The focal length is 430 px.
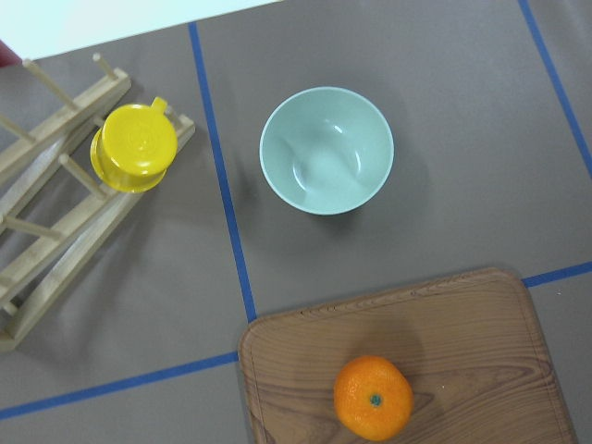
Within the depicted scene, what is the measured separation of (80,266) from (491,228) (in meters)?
0.449

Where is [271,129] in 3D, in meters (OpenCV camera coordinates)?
(-0.026, -0.099, 0.451)

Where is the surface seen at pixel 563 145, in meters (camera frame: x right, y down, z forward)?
(0.302, -0.089, 0.485)

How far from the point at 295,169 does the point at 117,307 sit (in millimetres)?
244

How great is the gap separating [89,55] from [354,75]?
331 millimetres

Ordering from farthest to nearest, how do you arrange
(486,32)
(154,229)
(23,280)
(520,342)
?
(486,32) → (154,229) → (520,342) → (23,280)

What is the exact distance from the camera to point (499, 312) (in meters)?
0.437

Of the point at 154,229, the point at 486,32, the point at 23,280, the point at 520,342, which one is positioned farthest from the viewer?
the point at 486,32

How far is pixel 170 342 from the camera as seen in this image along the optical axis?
0.454 m

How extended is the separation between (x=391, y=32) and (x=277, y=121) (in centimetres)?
20.2

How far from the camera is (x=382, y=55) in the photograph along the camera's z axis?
524mm

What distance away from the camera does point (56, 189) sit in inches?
19.62

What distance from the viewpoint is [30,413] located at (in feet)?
1.453

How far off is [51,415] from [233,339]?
0.202 meters

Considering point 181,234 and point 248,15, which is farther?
point 248,15

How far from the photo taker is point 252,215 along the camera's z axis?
1.583 feet

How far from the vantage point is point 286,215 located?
481 mm

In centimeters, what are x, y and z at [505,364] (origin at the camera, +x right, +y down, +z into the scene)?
(20.7, 13.9, 42.6)

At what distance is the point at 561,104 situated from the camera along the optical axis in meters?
0.496

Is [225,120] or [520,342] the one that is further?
[225,120]

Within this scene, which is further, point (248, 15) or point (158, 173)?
point (248, 15)

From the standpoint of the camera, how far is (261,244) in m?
0.475

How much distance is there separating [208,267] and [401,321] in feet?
0.697
